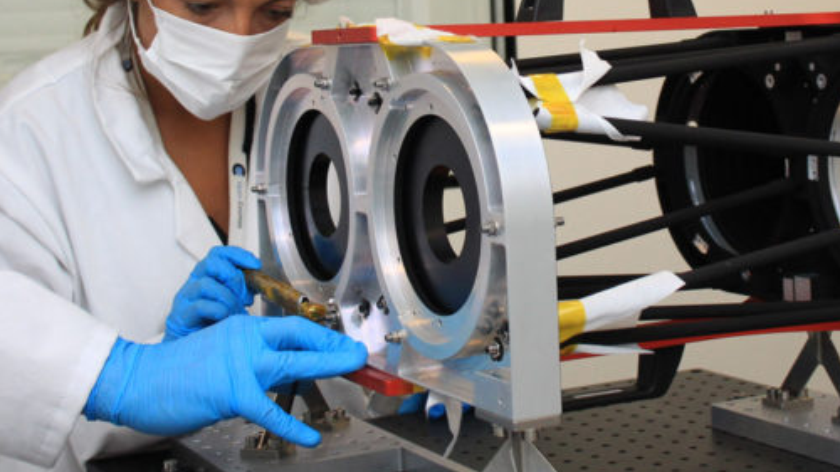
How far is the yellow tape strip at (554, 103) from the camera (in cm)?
92.4
